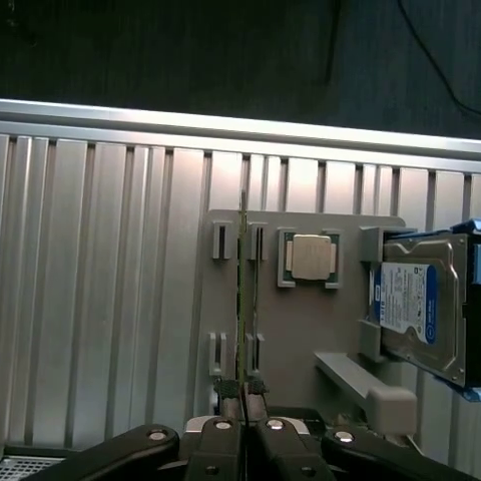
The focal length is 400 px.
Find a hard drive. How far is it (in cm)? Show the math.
Position in the image: (434, 301)
Opposite edges: (431, 372), (438, 232)
Apparent size = sqrt((438 - 431)^2 + (372 - 232)^2) = 140 px
Actual size: about 10.3 cm
Distance from the camera = focal length * actual size / apparent size = 400 * 10.3 / 140 = 29.4 cm
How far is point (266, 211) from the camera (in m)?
0.402
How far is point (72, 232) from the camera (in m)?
0.398
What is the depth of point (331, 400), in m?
0.397
